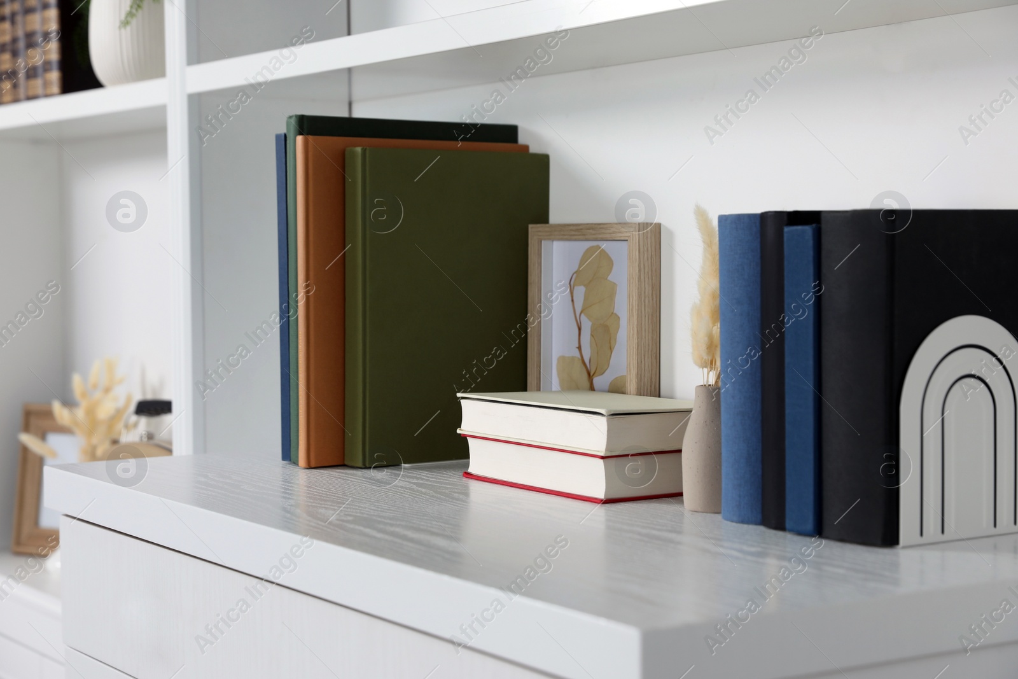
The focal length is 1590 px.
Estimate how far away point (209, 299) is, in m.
1.402
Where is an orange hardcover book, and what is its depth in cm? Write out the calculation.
Pixel: (332, 285)
Edges: (301, 465), (356, 139)
Span in the image = sqrt((356 - 301)^2 + (465 - 139)^2) = 331 px
Actual span ≈ 25.3 cm
Depth = focal length * actual span / span in the image = 1590 * 25.3 / 331 = 121.5 cm
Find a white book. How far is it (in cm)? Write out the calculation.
Pixel: (579, 419)
Edges: (463, 412), (685, 426)
Span in the image = sqrt((685 - 463)^2 + (426 - 412)^2) = 222 px
Actual span ≈ 15.4 cm
Depth = focal length * actual span / span in the image = 1590 * 15.4 / 222 = 110.3 cm
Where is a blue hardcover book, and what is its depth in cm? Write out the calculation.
Pixel: (282, 286)
Edges: (279, 133), (285, 460)
Span in the image = sqrt((285 - 279)^2 + (460 - 133)^2) = 327 px
Actual span ≈ 25.6 cm
Depth = focal length * actual span / span in the image = 1590 * 25.6 / 327 = 124.5 cm
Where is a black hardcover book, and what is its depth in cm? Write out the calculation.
Pixel: (775, 361)
Edges: (772, 526), (778, 212)
Span in the image = sqrt((778 - 772)^2 + (526 - 212)^2) = 314 px
Actual span ≈ 19.6 cm
Depth = focal length * actual span / span in the image = 1590 * 19.6 / 314 = 99.2 cm
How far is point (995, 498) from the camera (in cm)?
97.3
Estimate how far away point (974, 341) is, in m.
0.968
